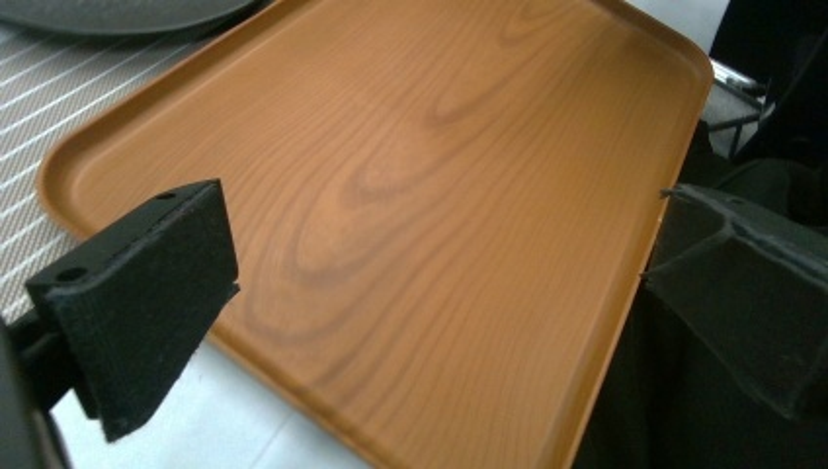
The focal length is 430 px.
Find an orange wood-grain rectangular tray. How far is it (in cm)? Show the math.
Position in the image: (411, 196)
Edge pixels: (132, 97), (635, 285)
Span in the image = √((635 - 132)² + (285 - 97)²) = 537 px
Actual span ≈ 27.8 cm
Distance = focal length · actual span / span in the image = 430 · 27.8 / 537 = 22.3 cm
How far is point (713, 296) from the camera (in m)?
0.07
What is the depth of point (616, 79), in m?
0.31
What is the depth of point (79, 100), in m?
0.22
